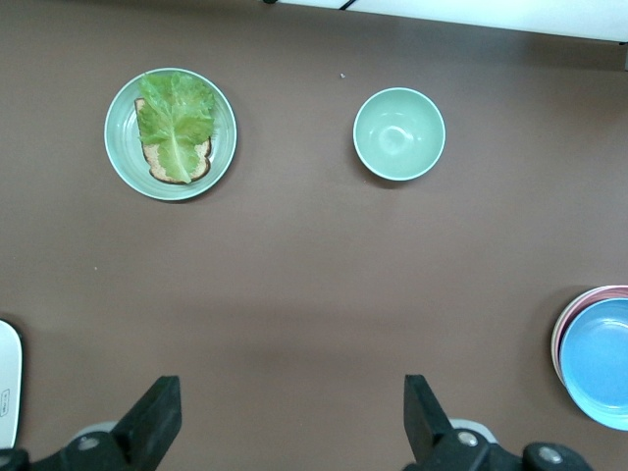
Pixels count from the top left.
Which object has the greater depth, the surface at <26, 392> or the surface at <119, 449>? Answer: surface at <26, 392>
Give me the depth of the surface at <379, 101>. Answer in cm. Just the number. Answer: 55.9
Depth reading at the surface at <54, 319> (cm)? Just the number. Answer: 60.0
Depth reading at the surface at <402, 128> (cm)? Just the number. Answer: 58.1
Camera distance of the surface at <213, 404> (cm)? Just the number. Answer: 60.7
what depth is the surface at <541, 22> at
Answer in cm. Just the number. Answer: 57.8
